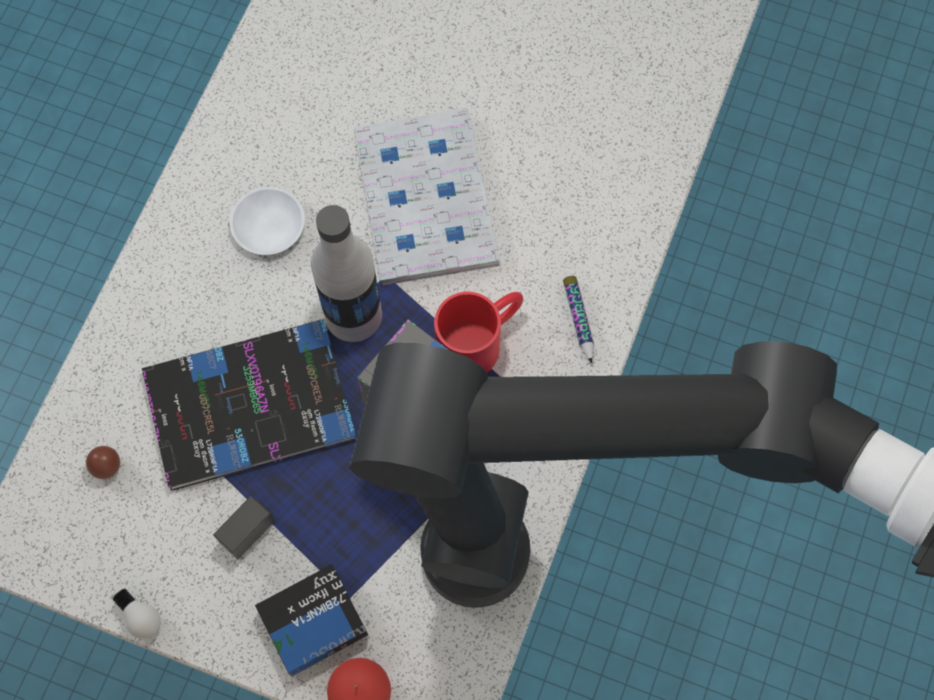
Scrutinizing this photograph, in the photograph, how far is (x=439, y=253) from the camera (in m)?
1.479

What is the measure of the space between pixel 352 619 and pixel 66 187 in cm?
128.4

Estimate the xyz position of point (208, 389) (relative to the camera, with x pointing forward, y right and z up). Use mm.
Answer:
(1430, -264, -40)

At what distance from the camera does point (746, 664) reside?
2.080m

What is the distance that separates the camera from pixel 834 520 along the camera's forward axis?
2.154m

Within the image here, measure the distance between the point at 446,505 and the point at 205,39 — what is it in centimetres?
158.2

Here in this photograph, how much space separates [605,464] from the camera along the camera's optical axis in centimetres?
218.7

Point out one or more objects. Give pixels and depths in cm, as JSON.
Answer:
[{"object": "mug", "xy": [474, 324], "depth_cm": 146.3}, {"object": "bottle", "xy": [345, 278], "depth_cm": 131.9}]

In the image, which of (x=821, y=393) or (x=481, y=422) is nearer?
(x=481, y=422)

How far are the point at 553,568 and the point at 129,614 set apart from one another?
91.7 centimetres

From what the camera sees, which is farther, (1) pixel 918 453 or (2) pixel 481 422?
(1) pixel 918 453

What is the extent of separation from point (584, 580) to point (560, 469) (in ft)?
2.467

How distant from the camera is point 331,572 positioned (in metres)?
1.350

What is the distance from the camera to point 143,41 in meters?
2.457

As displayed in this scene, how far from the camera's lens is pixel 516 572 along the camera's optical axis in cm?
134.2

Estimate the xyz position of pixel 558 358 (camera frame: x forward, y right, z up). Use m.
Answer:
(1.454, 0.095, -0.009)

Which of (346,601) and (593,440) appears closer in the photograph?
(593,440)

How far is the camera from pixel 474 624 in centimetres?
136.0
